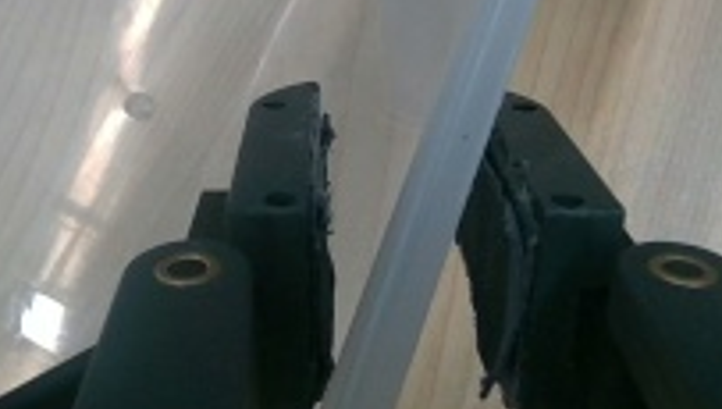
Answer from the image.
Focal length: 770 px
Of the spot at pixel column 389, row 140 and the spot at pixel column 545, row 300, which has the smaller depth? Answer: The spot at pixel column 545, row 300.
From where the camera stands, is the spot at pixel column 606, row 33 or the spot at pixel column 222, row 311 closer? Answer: The spot at pixel column 222, row 311.
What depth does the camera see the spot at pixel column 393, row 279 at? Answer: 8.0cm.
